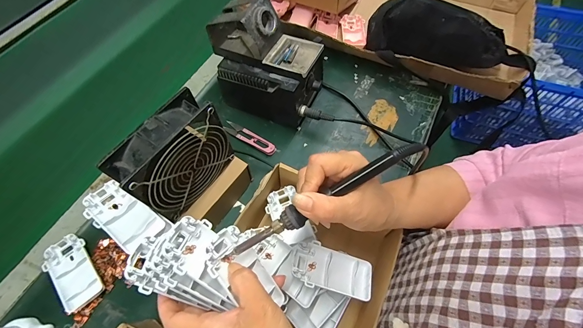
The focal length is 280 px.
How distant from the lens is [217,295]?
25.9 cm

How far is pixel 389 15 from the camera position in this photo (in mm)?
476

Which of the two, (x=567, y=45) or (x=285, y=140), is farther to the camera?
(x=567, y=45)

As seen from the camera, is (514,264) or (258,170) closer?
(514,264)

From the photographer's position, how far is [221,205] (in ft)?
1.357

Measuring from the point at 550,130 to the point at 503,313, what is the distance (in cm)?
127.0

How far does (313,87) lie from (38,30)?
0.640 m

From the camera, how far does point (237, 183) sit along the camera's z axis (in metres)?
0.421

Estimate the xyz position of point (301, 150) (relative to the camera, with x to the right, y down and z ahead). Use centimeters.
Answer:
(1.7, -2.2, 46.7)

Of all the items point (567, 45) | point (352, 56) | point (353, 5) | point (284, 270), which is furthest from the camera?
point (567, 45)

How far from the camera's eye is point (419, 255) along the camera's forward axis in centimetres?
32.5

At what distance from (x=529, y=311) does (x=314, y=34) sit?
50.4 cm

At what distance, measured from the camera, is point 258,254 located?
340 millimetres

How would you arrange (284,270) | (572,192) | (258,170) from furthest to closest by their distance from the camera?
(258,170), (284,270), (572,192)

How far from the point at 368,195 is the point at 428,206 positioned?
0.296ft

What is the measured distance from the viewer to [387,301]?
0.334 m

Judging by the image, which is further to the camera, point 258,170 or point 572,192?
point 258,170

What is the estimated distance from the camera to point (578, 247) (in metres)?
0.193

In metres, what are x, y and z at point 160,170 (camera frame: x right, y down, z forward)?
(-0.131, 0.006, 0.283)

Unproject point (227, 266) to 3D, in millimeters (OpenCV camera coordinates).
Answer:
(-61, 98, 271)

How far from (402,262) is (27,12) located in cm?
93.9

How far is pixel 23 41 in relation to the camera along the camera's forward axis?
61.2cm

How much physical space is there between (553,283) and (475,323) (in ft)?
0.205
